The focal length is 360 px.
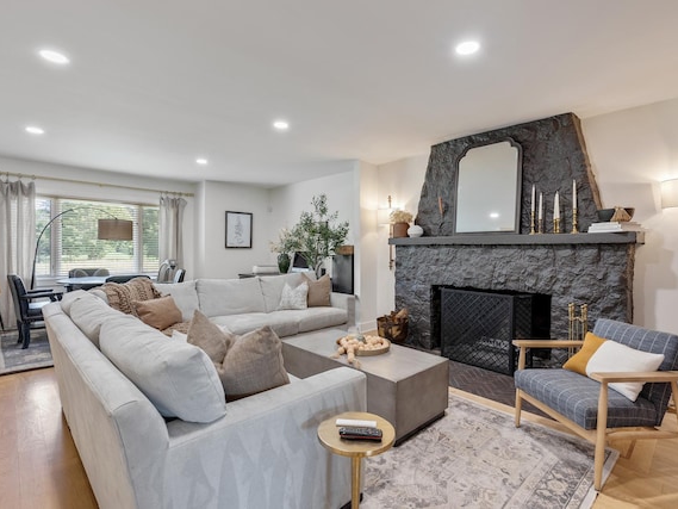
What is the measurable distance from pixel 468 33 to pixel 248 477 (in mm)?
2547

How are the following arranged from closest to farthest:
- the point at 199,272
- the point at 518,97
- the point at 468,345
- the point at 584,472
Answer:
1. the point at 584,472
2. the point at 518,97
3. the point at 468,345
4. the point at 199,272

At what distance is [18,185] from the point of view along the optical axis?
197 inches

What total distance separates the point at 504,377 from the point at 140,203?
6.14 m

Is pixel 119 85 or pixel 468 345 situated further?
pixel 468 345

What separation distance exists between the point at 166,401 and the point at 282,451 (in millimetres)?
491

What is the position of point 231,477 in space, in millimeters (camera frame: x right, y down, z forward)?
(-382, 796, 1270)

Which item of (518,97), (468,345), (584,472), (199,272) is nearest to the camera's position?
(584,472)

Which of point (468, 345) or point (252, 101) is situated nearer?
point (252, 101)

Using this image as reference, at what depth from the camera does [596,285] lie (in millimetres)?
3190

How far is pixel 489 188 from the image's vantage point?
3926 millimetres

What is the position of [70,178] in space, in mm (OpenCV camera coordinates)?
(-4109, -1169, 5463)

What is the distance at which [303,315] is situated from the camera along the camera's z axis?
13.7 ft

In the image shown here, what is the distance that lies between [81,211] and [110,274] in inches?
43.0

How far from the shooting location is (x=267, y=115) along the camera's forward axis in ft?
11.3

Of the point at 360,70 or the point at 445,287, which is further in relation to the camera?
the point at 445,287

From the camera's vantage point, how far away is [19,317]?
4.19 metres

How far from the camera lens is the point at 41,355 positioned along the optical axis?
398 centimetres

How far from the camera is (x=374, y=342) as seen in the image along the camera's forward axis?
281cm

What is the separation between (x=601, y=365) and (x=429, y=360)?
3.43ft

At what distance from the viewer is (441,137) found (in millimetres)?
4158

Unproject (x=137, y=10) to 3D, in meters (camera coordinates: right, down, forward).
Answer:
(-1.08, -1.31, 1.91)

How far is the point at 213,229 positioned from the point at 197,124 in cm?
318
